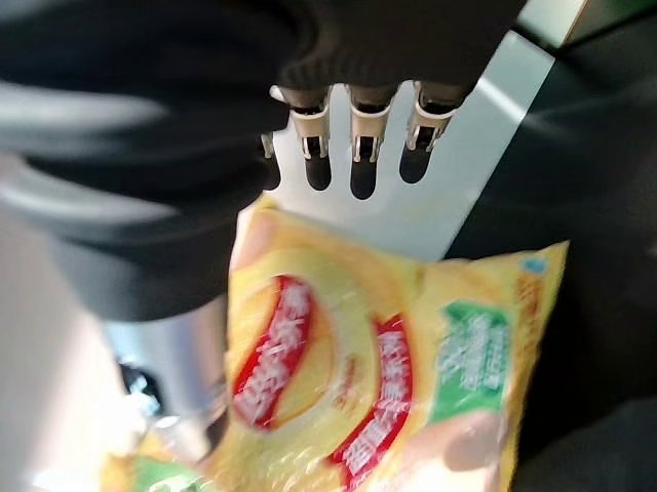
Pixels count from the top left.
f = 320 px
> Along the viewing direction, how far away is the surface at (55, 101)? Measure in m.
About 0.042 metres.
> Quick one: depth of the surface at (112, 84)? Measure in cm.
About 4.2 centimetres.
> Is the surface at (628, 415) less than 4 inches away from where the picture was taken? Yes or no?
No.
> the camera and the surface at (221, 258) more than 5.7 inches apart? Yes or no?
No.
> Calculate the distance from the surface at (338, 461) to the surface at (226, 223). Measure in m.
About 0.159 metres.
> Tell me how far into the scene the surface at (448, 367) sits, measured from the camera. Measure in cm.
About 16.9 centimetres.
